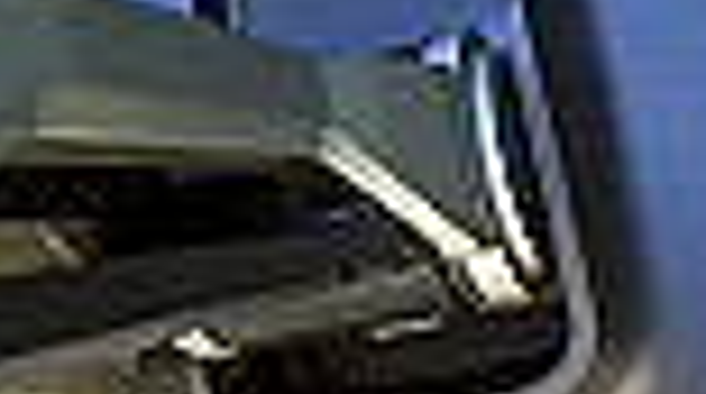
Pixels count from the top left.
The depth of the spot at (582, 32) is 37.3 centimetres.
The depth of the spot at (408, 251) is 30.4 centimetres.
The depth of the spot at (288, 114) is 22.7 centimetres.
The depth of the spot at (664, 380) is 34.4 centimetres.
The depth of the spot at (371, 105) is 26.5 centimetres.
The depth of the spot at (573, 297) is 34.7 centimetres.
